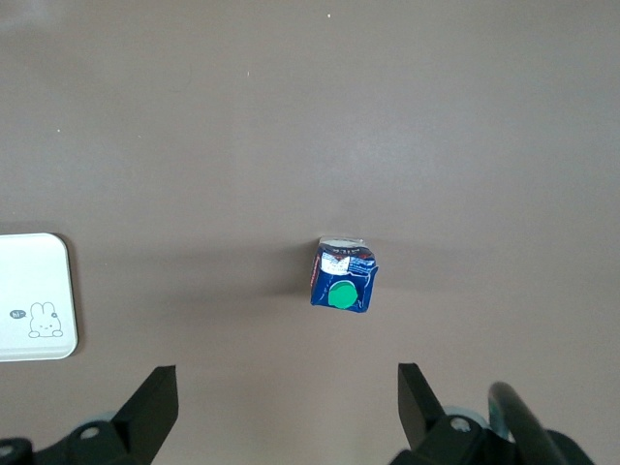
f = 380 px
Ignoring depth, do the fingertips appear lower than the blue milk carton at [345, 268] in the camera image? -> yes
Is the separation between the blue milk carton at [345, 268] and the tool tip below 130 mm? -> no
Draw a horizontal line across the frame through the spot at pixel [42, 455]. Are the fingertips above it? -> yes
